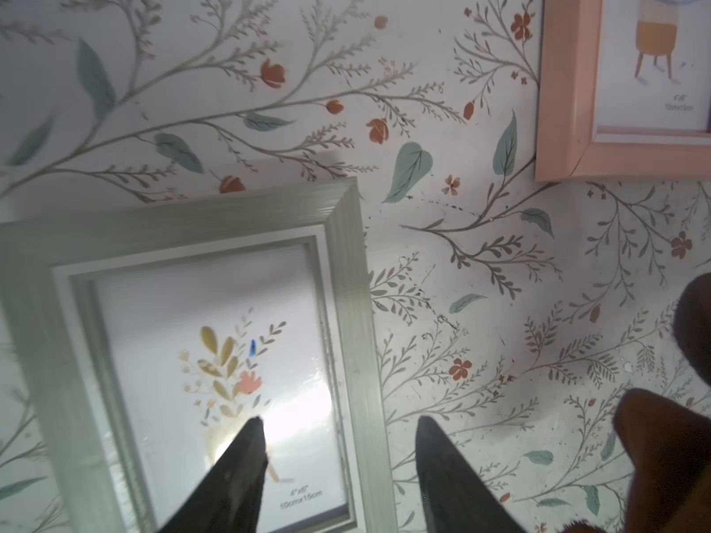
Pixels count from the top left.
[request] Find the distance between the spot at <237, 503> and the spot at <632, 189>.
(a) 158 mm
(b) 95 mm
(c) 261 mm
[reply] (c)
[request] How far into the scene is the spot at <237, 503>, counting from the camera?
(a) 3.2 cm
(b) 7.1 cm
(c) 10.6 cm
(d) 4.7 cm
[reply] (b)
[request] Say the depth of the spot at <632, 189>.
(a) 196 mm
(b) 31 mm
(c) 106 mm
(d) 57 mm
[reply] (a)
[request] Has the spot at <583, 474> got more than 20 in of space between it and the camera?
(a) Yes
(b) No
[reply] (b)
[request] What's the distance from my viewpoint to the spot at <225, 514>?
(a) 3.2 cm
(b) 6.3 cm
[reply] (b)
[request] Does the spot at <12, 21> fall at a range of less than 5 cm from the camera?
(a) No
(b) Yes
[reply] (a)
